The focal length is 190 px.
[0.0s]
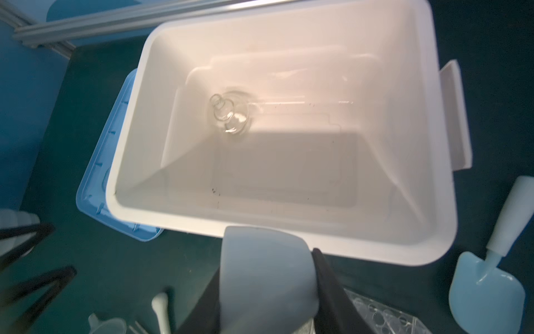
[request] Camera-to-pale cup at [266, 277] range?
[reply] 2.7 in
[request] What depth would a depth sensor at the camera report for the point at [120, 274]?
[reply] 14.6 in
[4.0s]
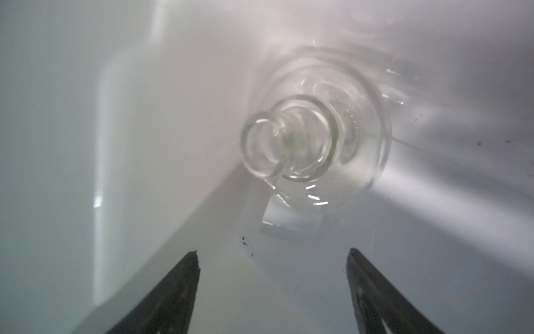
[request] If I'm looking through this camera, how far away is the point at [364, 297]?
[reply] 3.1 in
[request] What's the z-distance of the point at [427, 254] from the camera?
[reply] 4.8 in
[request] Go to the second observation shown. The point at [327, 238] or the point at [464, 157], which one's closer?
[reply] the point at [464, 157]
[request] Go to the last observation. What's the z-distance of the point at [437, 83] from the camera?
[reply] 4.1 in
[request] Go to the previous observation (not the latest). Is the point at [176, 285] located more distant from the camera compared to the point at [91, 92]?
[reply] nope
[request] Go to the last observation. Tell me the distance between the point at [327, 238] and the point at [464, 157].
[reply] 4.0 in
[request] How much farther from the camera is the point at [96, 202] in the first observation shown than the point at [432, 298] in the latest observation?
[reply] 11.4 in
